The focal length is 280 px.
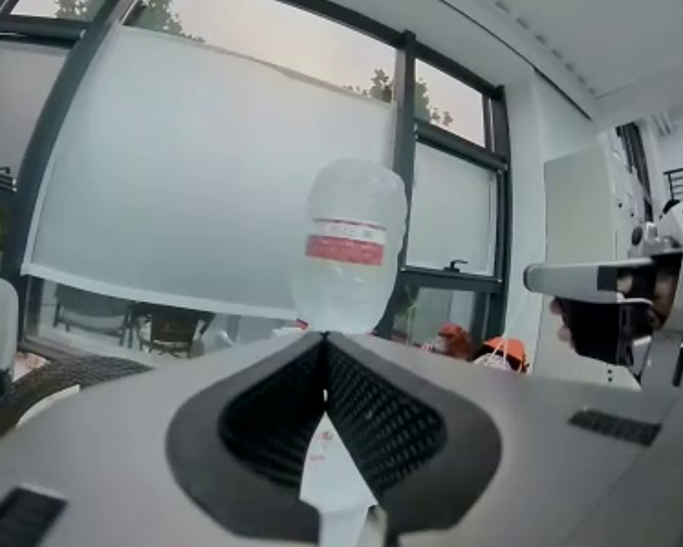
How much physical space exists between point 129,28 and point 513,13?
8.022 feet

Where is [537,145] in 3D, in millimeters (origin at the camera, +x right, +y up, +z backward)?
(1335, 777, -1508)

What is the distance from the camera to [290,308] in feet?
4.261

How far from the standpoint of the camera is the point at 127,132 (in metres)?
0.905

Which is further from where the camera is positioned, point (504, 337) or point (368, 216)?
point (504, 337)

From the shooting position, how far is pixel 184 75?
95.6 centimetres

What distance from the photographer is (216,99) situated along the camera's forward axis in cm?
103.8

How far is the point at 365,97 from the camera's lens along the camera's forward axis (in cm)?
133.0

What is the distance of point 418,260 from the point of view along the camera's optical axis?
1.510 m

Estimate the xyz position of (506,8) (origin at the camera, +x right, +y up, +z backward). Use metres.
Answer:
(1.201, 1.711, -1.176)

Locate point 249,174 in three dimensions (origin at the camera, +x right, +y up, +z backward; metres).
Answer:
(-0.418, 0.438, -1.151)

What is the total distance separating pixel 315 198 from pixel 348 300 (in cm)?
27.0

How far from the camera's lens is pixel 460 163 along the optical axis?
1590mm

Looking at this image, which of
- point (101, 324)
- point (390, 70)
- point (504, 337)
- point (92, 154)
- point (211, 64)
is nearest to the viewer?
point (92, 154)

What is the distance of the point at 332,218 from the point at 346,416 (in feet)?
1.934

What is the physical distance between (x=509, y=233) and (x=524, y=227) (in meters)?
0.109

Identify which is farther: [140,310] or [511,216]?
[511,216]

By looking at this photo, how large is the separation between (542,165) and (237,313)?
197.5cm

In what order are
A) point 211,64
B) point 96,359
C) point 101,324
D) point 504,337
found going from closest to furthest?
point 96,359 → point 211,64 → point 101,324 → point 504,337

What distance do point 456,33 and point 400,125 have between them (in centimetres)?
84.8

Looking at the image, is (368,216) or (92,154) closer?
(368,216)

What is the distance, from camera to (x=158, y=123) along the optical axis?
37.53 inches

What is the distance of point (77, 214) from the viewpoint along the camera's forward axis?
2.881ft
